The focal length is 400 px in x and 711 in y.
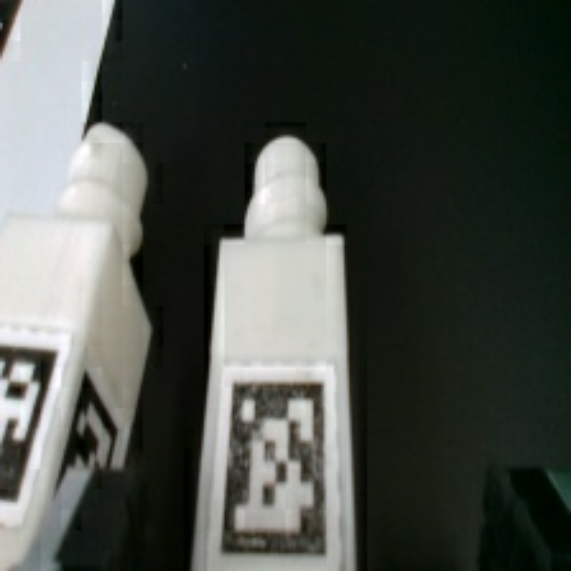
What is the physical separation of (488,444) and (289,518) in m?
0.06

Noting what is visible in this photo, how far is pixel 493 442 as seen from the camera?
0.358 feet

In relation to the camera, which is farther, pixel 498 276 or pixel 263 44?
pixel 263 44

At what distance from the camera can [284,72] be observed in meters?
0.16

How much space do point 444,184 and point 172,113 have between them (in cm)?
10.3

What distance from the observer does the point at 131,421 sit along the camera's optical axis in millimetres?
107

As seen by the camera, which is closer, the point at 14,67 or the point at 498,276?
the point at 498,276

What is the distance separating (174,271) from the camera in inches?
5.19

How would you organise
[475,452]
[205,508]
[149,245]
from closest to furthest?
[205,508] → [475,452] → [149,245]

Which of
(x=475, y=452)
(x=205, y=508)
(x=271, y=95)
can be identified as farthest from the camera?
(x=271, y=95)

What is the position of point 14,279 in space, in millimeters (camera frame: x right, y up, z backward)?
(-64, 0, -93)

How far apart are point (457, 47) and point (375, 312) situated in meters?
0.08

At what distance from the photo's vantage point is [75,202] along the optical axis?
0.11 metres

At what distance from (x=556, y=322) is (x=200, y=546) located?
10.8 centimetres

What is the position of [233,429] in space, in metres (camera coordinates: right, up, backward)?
(-0.011, -0.017, -0.082)

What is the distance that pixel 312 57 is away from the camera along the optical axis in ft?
0.54

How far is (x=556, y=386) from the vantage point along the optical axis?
4.47 inches

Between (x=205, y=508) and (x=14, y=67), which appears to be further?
(x=14, y=67)

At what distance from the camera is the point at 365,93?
0.16 m

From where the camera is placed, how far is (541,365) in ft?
0.38

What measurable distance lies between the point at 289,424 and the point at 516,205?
0.323 feet

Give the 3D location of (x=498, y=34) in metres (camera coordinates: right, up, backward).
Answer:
(0.086, 0.057, -0.166)
